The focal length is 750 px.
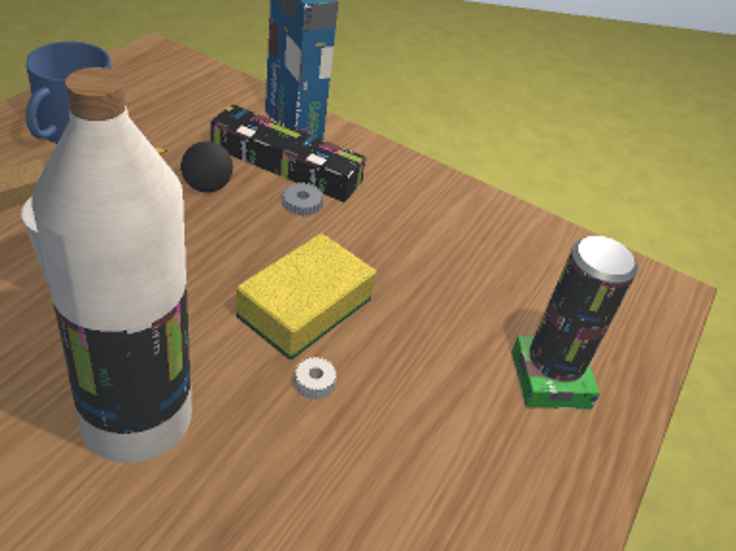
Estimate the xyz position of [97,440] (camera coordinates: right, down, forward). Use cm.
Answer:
(-20.6, 12.5, 57.2)

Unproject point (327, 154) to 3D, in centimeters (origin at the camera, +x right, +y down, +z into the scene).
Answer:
(-4.6, -13.8, 84.5)

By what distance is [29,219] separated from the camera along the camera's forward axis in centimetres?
63.5

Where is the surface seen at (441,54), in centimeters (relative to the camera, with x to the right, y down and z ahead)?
(26.6, -80.5, 268.0)

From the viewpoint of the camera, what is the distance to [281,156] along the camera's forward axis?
0.847 meters

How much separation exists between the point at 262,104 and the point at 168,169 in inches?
21.30

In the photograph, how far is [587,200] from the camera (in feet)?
7.060

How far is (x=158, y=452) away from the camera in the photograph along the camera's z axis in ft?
1.935

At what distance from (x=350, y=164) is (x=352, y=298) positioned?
0.197 meters

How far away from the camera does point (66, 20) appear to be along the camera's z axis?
250.2cm

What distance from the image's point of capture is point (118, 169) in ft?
1.368

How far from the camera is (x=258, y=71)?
7.954ft

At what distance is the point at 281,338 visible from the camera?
66.8cm

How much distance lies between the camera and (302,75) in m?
0.839

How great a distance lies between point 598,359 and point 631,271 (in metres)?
0.169

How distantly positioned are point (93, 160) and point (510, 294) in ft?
1.578
